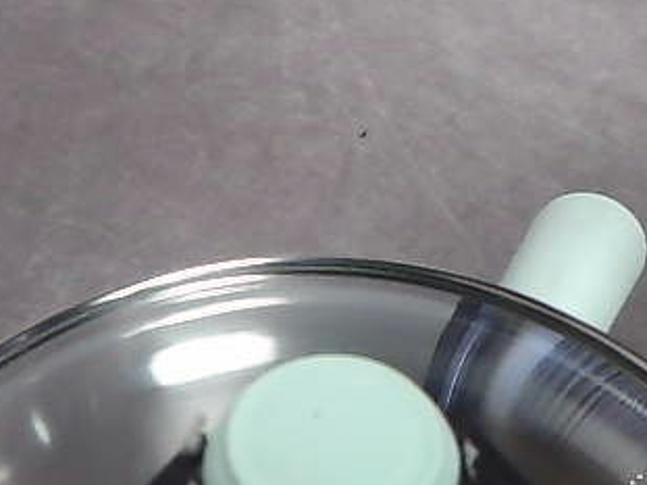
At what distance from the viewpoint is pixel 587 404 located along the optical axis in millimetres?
169

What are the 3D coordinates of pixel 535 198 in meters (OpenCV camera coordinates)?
(0.103, -0.021, 0.456)

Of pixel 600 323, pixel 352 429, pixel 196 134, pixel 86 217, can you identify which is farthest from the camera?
pixel 196 134

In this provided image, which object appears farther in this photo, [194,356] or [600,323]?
[600,323]

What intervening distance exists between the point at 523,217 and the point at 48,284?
0.216 m

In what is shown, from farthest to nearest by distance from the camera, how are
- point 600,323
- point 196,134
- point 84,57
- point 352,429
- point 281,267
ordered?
point 84,57
point 196,134
point 600,323
point 281,267
point 352,429

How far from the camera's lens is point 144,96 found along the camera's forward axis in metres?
0.511

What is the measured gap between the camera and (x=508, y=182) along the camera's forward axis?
46.6 cm

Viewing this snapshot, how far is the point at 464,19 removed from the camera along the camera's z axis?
0.594m

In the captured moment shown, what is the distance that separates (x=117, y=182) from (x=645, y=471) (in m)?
0.336

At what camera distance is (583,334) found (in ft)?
0.580

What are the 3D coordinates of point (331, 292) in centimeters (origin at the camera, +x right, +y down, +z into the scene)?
(0.2, 1.0, 18.7)

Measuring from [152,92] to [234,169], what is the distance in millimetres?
83

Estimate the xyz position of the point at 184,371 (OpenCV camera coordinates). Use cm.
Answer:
(-2.6, 2.4, 17.4)

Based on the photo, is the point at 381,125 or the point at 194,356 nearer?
the point at 194,356

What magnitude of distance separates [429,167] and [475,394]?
30.6cm

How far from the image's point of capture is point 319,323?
0.183 meters

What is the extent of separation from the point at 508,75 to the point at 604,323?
1.092 feet

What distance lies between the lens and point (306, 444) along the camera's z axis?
0.359 ft

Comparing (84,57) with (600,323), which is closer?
(600,323)

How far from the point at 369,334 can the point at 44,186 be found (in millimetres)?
303

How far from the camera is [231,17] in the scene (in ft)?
1.914

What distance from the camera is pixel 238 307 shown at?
0.598 ft
